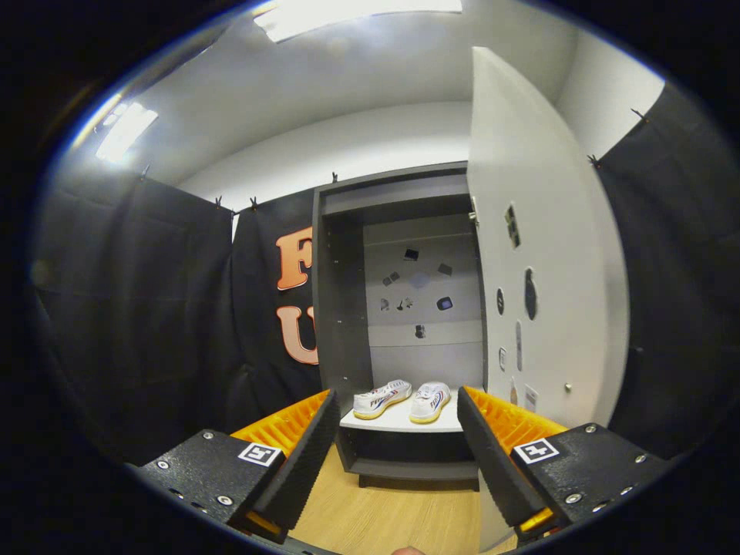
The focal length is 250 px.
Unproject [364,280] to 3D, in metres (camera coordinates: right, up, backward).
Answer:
(-0.019, -0.010, -0.803)

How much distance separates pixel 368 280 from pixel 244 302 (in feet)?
2.310

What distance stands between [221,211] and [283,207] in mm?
375

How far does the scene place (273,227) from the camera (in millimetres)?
1203

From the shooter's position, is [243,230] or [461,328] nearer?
[461,328]

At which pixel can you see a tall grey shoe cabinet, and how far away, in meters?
[340,308], 0.618 meters

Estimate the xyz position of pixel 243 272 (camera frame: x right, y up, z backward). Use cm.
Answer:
(-63.9, 3.4, -116.8)

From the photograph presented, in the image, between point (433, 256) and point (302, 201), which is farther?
point (302, 201)

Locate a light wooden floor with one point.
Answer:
(394, 509)

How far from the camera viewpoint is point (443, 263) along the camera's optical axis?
0.749 metres

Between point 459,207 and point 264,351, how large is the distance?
109.1 cm

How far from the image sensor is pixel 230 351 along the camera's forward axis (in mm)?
1037

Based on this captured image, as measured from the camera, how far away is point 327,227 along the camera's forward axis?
620 mm

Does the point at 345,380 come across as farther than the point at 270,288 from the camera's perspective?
No

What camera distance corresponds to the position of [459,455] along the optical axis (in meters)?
0.472

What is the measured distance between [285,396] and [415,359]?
75.6 cm

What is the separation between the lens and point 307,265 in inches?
43.36

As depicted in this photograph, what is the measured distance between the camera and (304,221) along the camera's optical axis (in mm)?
1142

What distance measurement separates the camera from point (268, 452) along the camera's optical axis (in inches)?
2.63
